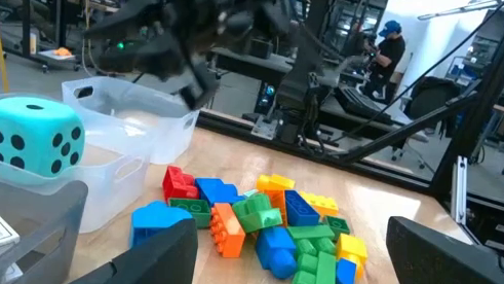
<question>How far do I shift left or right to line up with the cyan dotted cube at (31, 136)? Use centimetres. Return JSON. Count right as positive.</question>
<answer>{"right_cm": -25.4}</answer>
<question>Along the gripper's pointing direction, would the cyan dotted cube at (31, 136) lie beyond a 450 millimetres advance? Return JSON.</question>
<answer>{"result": false}</answer>
